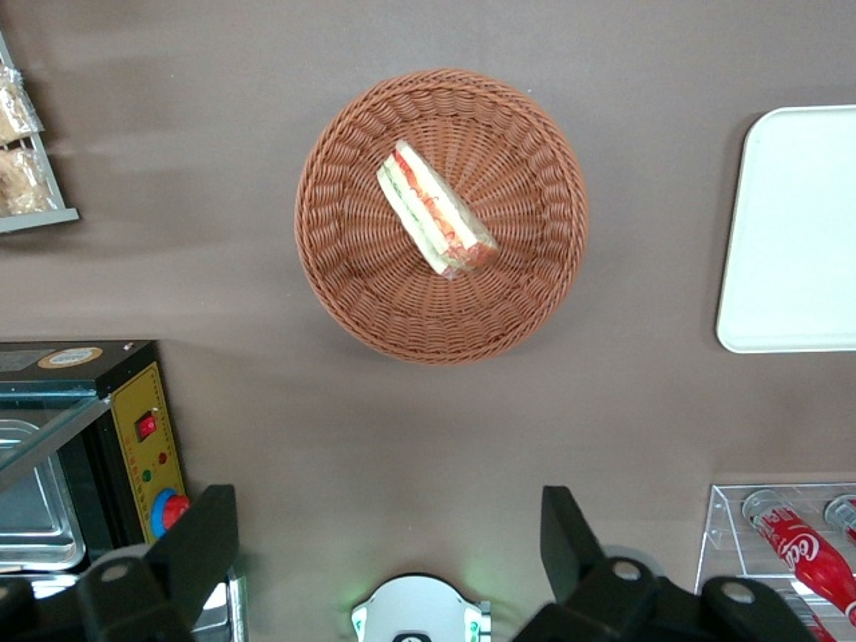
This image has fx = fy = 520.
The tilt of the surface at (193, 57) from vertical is 90°.
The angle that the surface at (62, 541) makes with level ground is 10°.
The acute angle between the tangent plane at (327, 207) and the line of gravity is 31°.
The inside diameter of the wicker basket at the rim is 273 mm.
